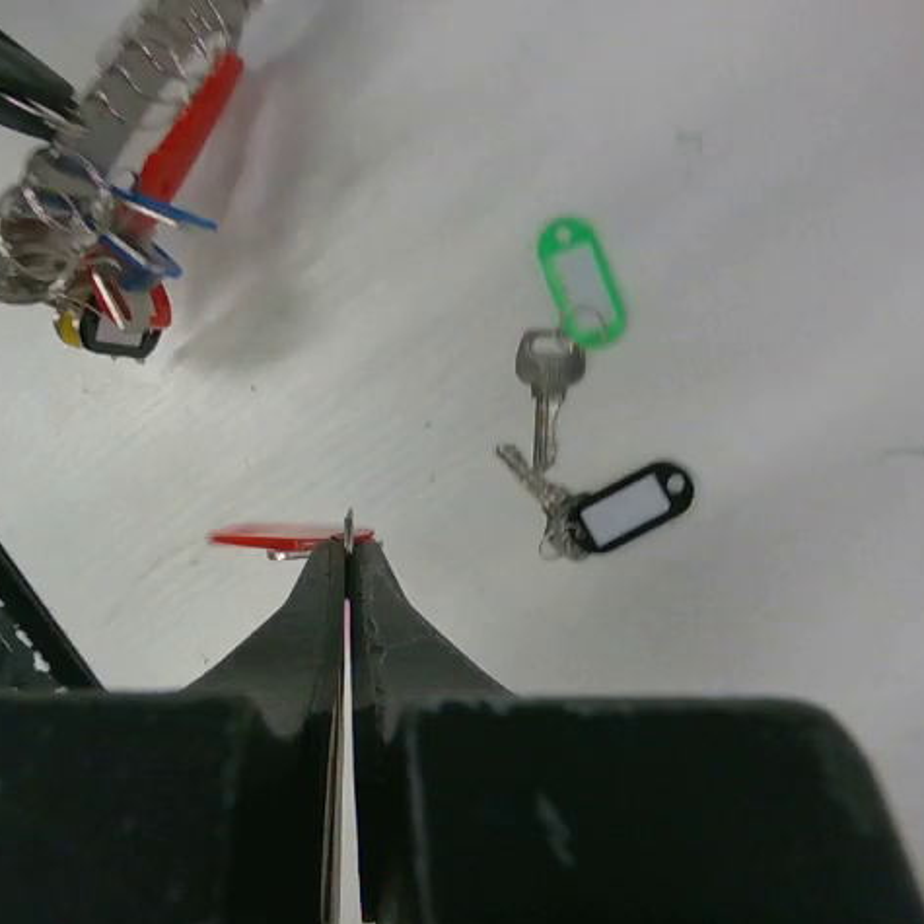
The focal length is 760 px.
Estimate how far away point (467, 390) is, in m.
0.283
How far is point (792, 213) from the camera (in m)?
0.264
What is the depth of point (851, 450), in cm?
26.9
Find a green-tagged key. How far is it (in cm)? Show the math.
Position in the image: (586, 296)
Opposite edges: (558, 219), (604, 345)
Size in pixels = sqrt((604 - 558)**2 + (345 - 219)**2) = 134 px
Physical size ~ 4.8 cm
Depth = focal length * physical size / size in pixels = 760 * 4.8 / 134 = 27.2 cm
